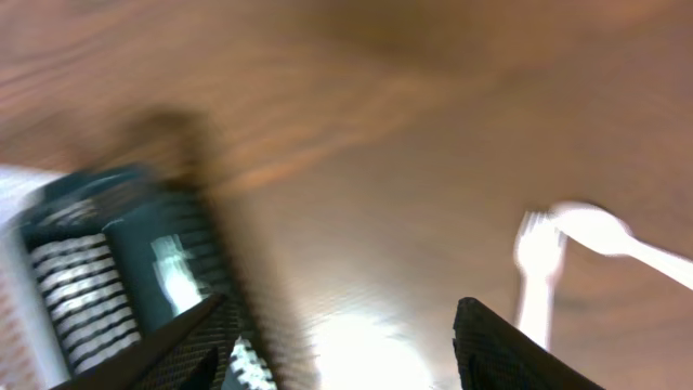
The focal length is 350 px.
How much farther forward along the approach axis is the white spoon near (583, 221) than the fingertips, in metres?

0.188 m

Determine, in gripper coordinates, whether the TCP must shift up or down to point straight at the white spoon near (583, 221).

down

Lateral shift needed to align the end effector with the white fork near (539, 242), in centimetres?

right by 16.7 cm

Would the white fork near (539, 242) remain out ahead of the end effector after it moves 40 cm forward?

no

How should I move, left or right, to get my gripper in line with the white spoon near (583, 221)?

right

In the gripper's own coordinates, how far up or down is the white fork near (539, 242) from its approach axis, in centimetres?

down by 9.1 cm

